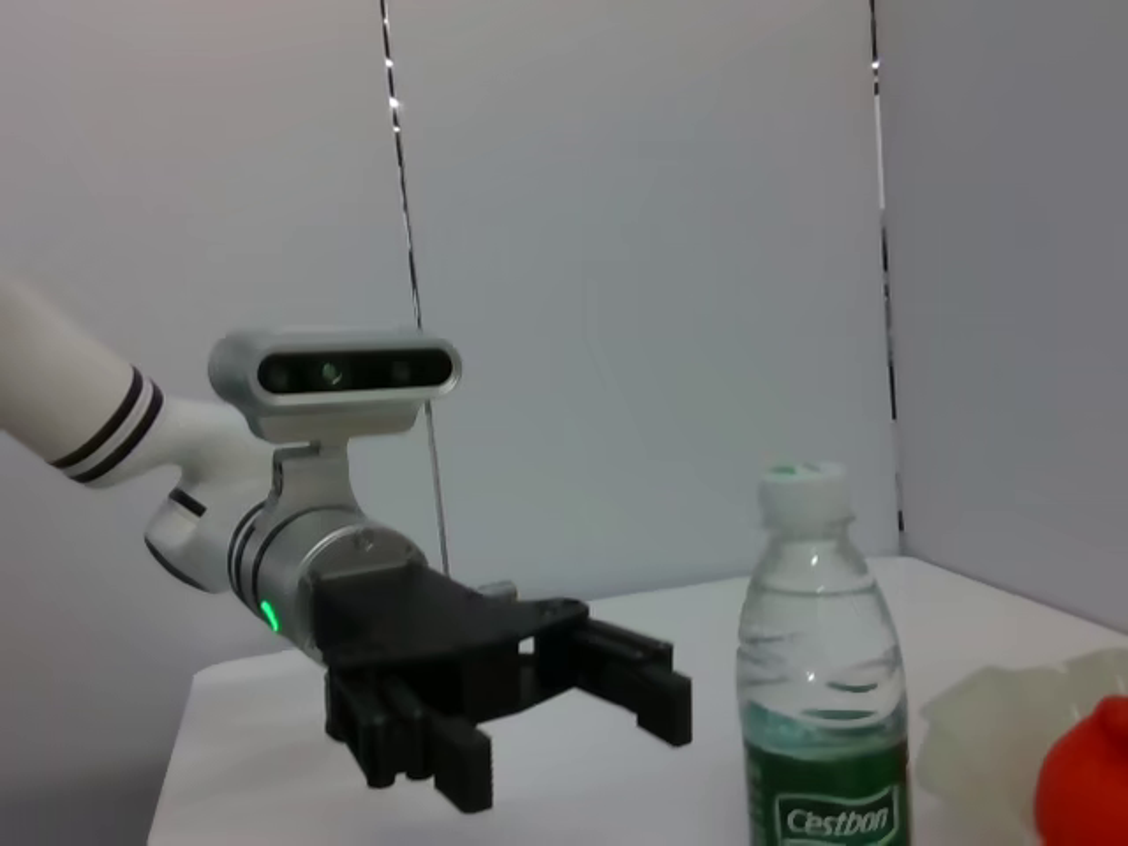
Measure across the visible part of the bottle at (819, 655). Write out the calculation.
Real span ≈ 5.8 cm
Edge pixels: (738, 659), (900, 653)
Span in pixels = √((900 − 738)² + (659 − 653)²) = 162 px
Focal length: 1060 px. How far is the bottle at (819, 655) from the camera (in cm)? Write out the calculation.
Distance from the camera = focal length × real span / span in pixels = 1060 × 5.8 / 162 = 38.0 cm
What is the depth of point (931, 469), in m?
0.912
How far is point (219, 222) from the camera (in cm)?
81.4
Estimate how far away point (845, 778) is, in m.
0.374
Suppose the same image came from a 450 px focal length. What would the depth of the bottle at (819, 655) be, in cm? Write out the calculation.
Distance from the camera = focal length × real span / span in pixels = 450 × 5.8 / 162 = 16.1 cm
